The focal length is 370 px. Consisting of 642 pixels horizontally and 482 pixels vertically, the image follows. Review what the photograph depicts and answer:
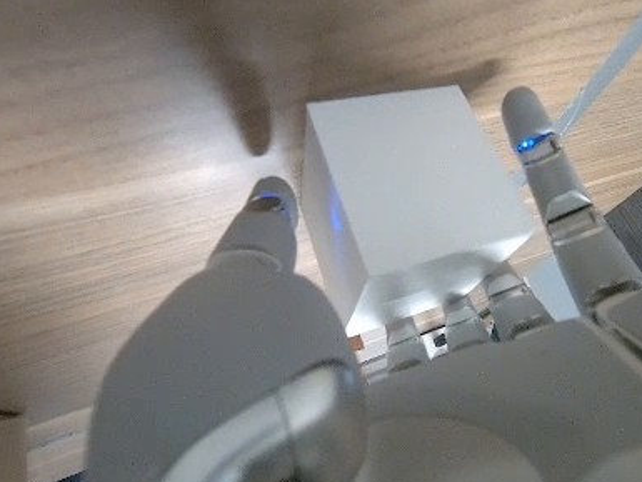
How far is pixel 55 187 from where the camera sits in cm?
14.1

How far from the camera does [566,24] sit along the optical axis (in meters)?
0.14

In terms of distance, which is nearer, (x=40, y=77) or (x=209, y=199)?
(x=40, y=77)

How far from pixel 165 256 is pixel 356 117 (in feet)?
0.38

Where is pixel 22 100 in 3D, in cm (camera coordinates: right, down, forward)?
(-7.9, -3.5, 11.3)

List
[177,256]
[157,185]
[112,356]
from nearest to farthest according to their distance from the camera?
[157,185], [177,256], [112,356]

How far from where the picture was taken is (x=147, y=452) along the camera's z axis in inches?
2.17

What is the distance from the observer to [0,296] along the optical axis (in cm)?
18.5

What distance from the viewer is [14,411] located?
315 millimetres

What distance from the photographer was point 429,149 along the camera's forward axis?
4.88 inches

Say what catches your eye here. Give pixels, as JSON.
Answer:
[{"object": "white cube", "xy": [411, 197]}]

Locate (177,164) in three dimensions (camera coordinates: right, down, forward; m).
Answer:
(-0.052, -0.026, 0.147)

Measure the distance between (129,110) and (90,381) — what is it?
0.26 metres

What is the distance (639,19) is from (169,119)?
7.73 inches

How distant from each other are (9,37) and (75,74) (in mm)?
14

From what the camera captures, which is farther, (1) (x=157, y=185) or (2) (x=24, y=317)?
(2) (x=24, y=317)

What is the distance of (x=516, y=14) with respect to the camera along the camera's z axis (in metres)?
0.13

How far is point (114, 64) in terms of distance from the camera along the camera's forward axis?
111 millimetres
